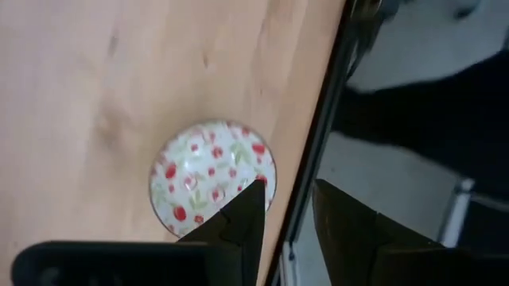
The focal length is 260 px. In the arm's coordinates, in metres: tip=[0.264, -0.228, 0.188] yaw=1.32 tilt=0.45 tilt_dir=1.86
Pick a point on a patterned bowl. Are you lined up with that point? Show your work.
Patterned bowl: at (212, 160)
Spot straight below the gripper: (206, 146)
Error right in the picture ≈ 0.010 m
Error up in the picture ≈ -0.017 m
Picture right, in the arm's axes = (cos(yaw), sin(yaw)) = (cos(1.32), sin(1.32)) = (0.248, 0.969)
Picture up, in the arm's axes = (-sin(yaw), cos(yaw)) = (-0.969, 0.248)
Move = error right × picture right + error up × picture up = 0.010 × (0.248, 0.969) + (-0.017) × (-0.969, 0.248) = (0.019, 0.005) m
New position = tip + move = (0.264, -0.228) + (0.019, 0.005) = (0.283, -0.223) m
Length of the move = √(0.019² + 0.005²) = 0.01965 m
Lined up (within 0.02 m)? 0.01965 < 0.02, so yes
